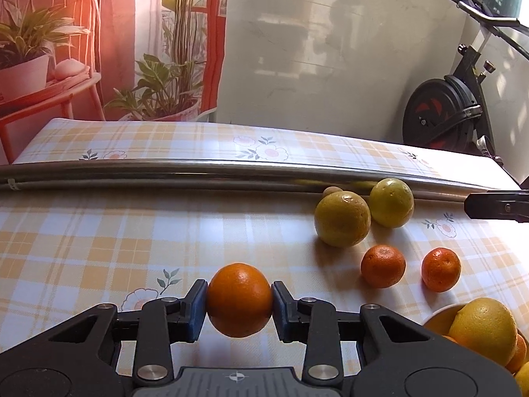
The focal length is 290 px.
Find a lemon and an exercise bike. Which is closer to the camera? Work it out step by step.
Lemon: pixel (340, 215), depth ≈ 21.0 cm
Exercise bike: pixel (446, 115), depth ≈ 96.0 cm
Compare the depths: 21.0 < 96.0
Closer: lemon
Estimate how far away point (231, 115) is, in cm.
133.3
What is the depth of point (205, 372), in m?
0.06
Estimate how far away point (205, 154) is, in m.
0.32
